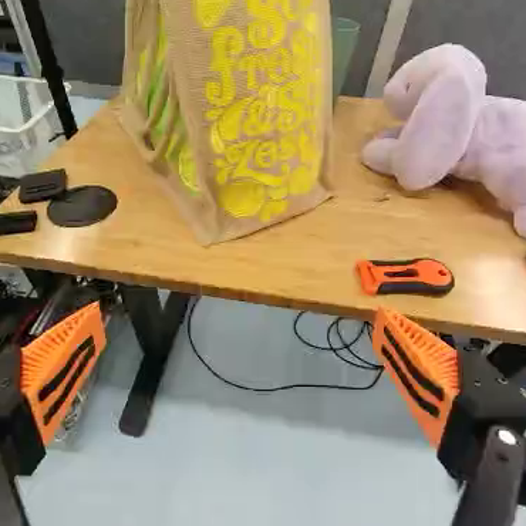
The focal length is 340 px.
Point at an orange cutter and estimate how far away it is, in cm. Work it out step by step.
Location: (415, 276)
Edges: (358, 276), (452, 276)
Apparent size = 452 − 358 = 94 px
Actual size ≈ 10.6 cm
Depth = focal length × actual size ÷ apparent size = 340 × 10.6 ÷ 94 = 38.3 cm
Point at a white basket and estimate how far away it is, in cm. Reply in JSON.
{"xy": [7, 131], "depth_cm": 58.4}
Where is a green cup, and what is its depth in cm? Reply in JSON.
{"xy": [346, 30], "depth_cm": 59.4}
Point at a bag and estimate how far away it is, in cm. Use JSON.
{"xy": [226, 110], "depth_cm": 34.4}
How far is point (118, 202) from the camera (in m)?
0.491
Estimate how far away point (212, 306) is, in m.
1.213
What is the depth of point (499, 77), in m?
0.845
